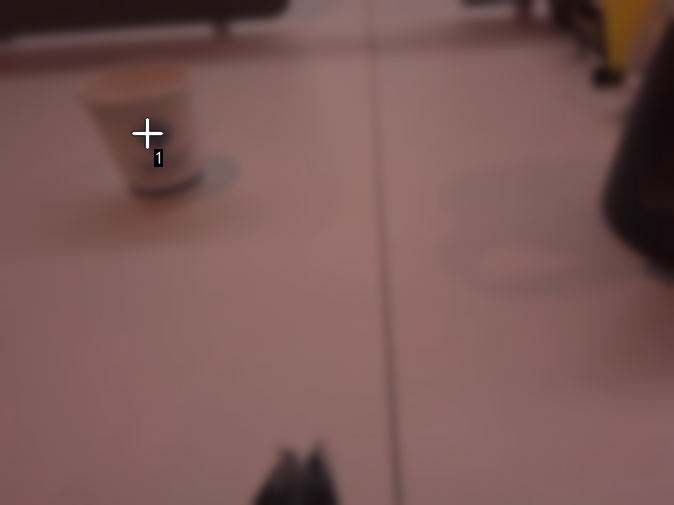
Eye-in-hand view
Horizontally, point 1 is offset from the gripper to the left.
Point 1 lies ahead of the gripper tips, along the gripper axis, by twenty-eight centimetres.
